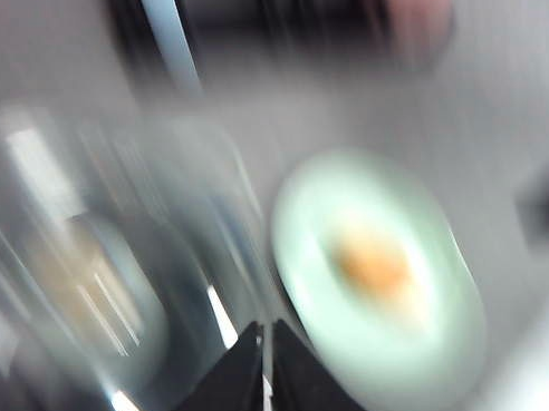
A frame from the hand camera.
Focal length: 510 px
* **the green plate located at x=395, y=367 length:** 0.300 metres.
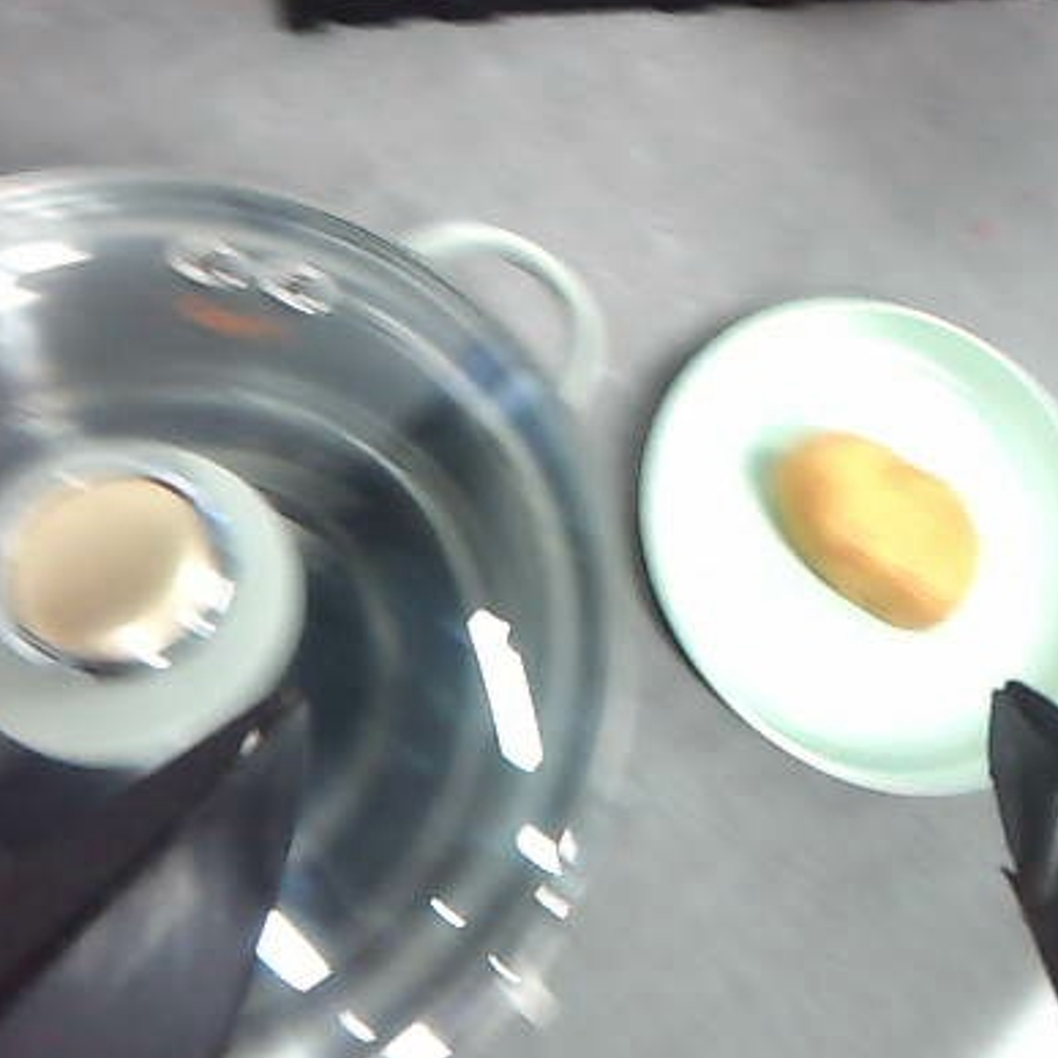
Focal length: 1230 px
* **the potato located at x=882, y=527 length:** 0.088 metres.
